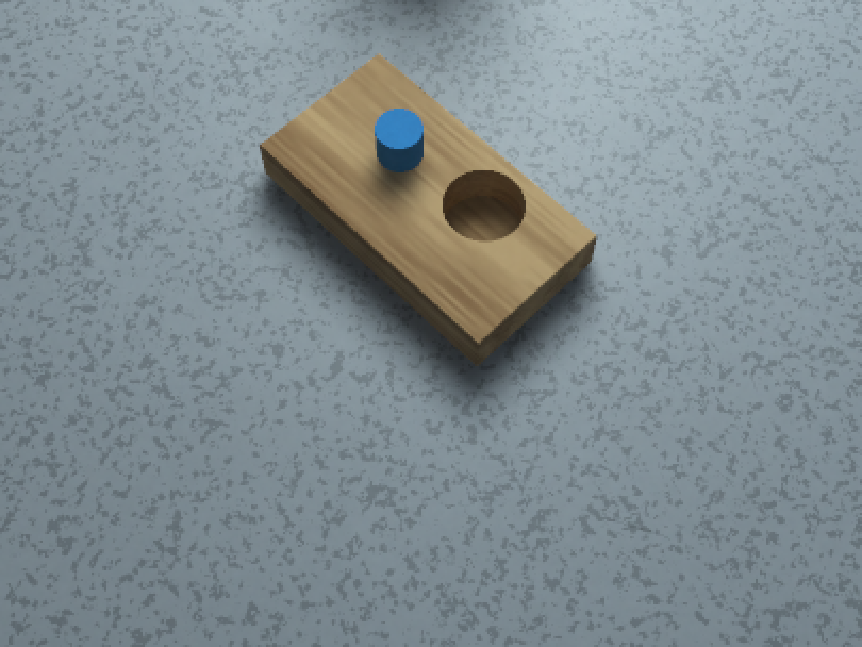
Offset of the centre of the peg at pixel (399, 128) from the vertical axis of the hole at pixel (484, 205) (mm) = 51
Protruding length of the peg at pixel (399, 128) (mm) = 21
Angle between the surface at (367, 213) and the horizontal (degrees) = 0
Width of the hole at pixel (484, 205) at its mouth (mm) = 41
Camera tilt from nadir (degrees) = 26
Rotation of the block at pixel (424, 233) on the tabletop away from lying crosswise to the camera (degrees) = 46
